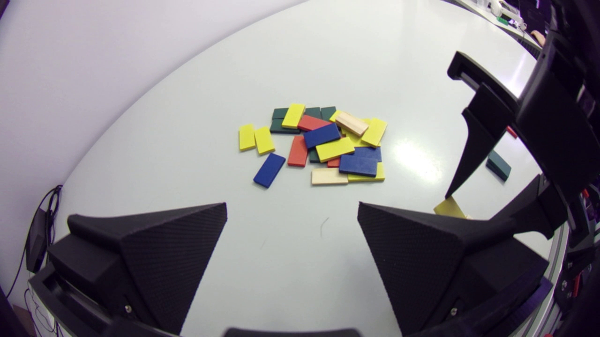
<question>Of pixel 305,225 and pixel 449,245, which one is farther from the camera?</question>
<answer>pixel 305,225</answer>
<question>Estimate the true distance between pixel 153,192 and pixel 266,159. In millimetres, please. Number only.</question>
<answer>190</answer>
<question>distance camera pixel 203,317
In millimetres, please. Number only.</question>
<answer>166</answer>
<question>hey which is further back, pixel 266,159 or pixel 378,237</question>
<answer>pixel 266,159</answer>
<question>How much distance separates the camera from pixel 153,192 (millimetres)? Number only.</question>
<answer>274</answer>
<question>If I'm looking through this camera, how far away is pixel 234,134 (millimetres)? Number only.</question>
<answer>304</answer>
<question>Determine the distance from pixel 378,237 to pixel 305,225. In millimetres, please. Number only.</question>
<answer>132</answer>
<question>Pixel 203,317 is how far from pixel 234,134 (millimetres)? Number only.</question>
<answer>248</answer>
